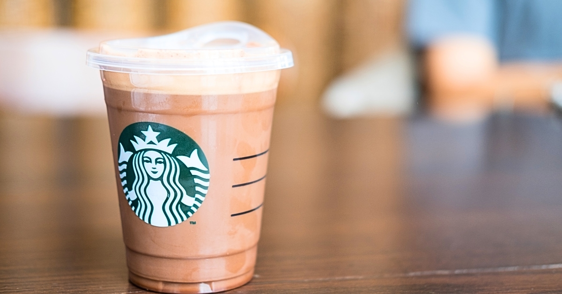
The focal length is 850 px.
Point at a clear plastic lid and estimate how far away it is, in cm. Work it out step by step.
Position in the image: (194, 52)
Endpoints: (88, 56), (290, 52)
Size in pixels = √((290 - 88)² + (56 - 52)²) = 202 px
Physical size ≈ 9.8 cm
Distance from the camera = focal length × physical size / size in pixels = 850 × 9.8 / 202 = 41.2 cm
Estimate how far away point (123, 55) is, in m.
0.408
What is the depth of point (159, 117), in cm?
40.4
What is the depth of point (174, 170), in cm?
40.7
